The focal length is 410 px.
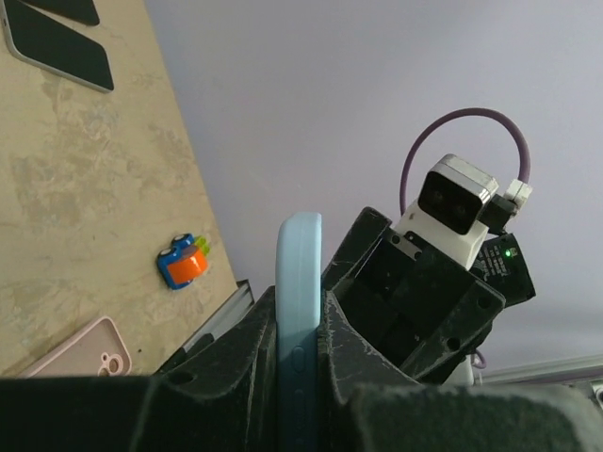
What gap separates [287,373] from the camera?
0.337ft

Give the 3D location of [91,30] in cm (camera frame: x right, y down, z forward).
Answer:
(-29.5, -27.6, 58.5)

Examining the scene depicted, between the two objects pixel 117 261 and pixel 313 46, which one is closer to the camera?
pixel 117 261

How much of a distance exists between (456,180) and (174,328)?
1.602 feet

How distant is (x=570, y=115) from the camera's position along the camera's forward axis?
0.67 m

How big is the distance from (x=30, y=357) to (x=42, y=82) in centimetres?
30.7

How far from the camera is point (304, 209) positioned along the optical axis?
79.6 cm

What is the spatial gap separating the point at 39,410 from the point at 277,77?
777mm

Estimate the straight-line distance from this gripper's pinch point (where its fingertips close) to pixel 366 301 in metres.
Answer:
0.14

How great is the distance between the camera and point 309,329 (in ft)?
0.34

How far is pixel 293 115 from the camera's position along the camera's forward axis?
2.501 ft

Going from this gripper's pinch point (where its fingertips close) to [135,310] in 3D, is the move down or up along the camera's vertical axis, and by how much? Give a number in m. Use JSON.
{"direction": "down", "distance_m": 0.084}

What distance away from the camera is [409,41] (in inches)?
27.40

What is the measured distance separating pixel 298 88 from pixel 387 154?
20.6 cm

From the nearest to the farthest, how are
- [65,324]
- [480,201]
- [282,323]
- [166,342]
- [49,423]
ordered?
1. [49,423]
2. [282,323]
3. [480,201]
4. [65,324]
5. [166,342]

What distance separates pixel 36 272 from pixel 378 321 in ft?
1.15

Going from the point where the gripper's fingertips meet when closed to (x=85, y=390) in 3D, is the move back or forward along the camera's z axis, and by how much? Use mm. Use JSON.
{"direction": "back", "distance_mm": 115}

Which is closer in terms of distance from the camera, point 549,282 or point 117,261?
point 117,261

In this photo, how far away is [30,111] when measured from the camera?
0.46 metres

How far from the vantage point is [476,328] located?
0.24 meters

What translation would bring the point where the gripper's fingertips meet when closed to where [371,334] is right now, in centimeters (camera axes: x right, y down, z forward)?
(4.8, 4.8, 12.5)

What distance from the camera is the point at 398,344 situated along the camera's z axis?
0.27 m

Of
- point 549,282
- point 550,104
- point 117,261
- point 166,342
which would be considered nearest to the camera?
point 117,261

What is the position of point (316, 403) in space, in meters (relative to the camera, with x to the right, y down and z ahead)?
(0.004, 0.044, 0.100)

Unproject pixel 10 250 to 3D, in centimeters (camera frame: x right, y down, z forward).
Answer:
(-27.6, 2.3, 39.6)

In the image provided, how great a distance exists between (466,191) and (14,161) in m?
0.43

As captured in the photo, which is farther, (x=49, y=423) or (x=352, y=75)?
(x=352, y=75)
